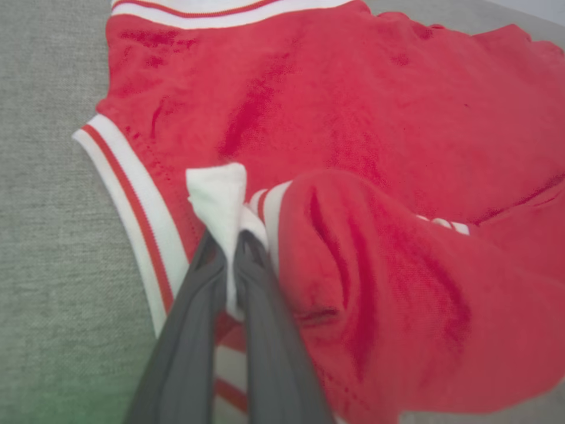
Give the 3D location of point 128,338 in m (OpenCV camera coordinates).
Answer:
(-0.051, 0.042, 0.090)

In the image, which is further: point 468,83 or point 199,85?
point 468,83

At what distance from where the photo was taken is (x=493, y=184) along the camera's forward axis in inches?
7.02

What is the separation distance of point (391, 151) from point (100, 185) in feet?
0.455

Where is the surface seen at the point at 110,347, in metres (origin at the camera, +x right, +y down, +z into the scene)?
(-0.055, 0.044, 0.087)

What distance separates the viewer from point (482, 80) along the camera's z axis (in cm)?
21.9

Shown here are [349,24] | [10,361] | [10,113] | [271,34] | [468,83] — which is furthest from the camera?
[468,83]

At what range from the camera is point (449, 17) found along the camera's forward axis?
27.8cm

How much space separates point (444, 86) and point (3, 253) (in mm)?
250

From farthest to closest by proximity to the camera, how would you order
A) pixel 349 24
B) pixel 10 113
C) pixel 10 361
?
pixel 349 24
pixel 10 113
pixel 10 361

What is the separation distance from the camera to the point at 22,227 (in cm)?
8.9

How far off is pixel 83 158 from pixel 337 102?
12.6cm

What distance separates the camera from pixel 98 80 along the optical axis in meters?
0.123

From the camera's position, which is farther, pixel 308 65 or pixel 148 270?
pixel 308 65

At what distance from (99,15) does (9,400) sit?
0.181 metres

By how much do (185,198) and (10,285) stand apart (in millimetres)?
64

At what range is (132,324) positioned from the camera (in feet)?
0.301

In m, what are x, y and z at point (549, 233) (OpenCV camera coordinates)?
(0.145, 0.012, 0.171)

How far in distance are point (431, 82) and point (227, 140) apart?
0.150 meters

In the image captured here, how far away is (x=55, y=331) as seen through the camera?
8.3cm

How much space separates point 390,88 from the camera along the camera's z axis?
178 millimetres

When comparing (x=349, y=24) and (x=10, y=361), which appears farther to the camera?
(x=349, y=24)

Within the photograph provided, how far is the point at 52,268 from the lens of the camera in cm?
8.9
